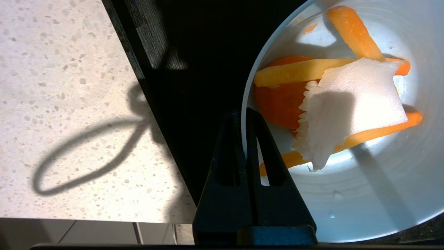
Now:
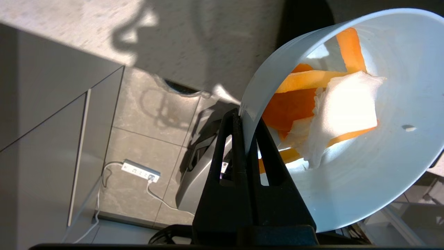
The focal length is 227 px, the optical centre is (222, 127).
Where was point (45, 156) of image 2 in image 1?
[95, 240]
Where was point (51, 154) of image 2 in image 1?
[102, 234]
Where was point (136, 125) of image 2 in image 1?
hidden
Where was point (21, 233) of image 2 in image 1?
out of view
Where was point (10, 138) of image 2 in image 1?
out of view
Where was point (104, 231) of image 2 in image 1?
out of view
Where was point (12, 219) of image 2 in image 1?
out of view
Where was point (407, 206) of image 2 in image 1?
out of view
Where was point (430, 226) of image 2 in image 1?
out of view
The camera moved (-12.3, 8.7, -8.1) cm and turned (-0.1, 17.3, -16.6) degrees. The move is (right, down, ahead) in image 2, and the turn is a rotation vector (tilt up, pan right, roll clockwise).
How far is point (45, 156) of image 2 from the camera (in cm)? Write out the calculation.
Match in image 1: (95, 240)
Lens distortion: small
With the camera's turn undone = (95, 240) rotated by (0.1, -17.3, 16.6) degrees = (-56, 208)
Disparity in x = -56 - 45 = -101 px
Pixels from centre = -56 - 222 = -278 px
Depth = (focal length · move right - pixels from centre · move ahead) / disparity = (227 · (-12.3) - (-278) · (-8.1)) / (-101) = (-2792.1 - 2251.8) / (-101) = -5043.9 / (-101) = 49.9 cm
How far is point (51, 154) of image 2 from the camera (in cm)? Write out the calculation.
Match in image 1: (102, 234)
Lens distortion: small
With the camera's turn undone = (102, 234) rotated by (0.1, -17.3, 16.6) degrees = (-42, 202)
Disparity in x = -42 - 51 = -93 px
Pixels from centre = -42 - 222 = -264 px
Depth = (focal length · move right - pixels from centre · move ahead) / disparity = (227 · (-12.3) - (-264) · (-8.1)) / (-93) = (-2792.1 - 2138.4) / (-93) = -4930.5 / (-93) = 53.0 cm
